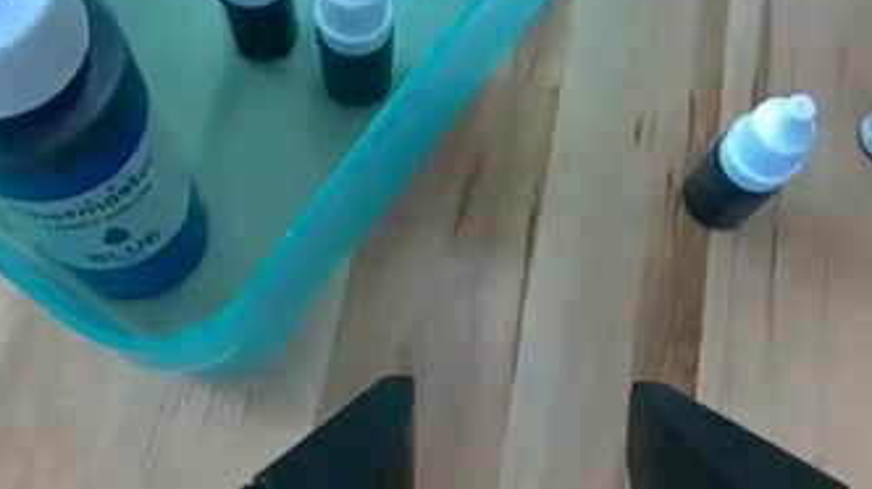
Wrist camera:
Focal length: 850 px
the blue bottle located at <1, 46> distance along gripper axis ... 2.5 cm
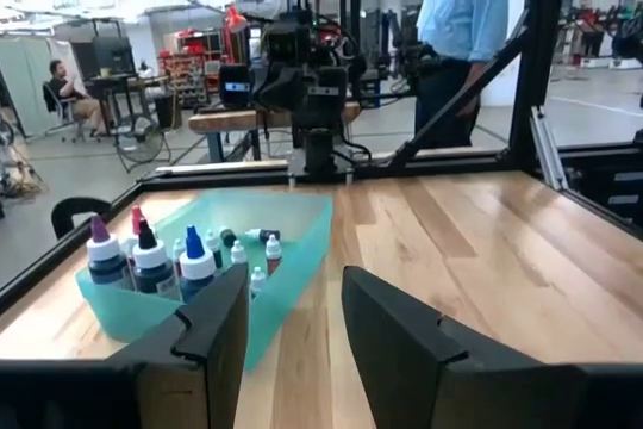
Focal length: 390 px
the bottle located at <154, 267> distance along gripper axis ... 20.1 cm
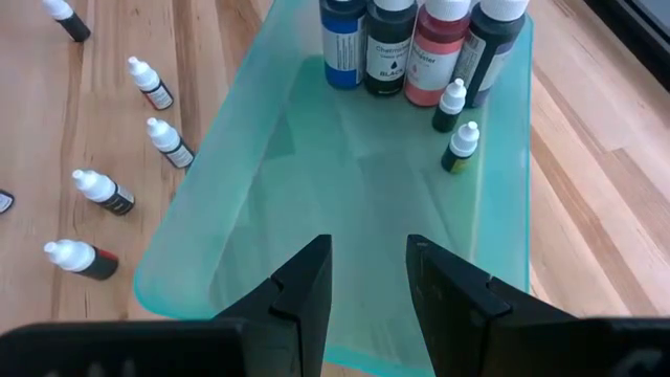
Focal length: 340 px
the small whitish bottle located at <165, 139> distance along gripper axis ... 14.2 cm
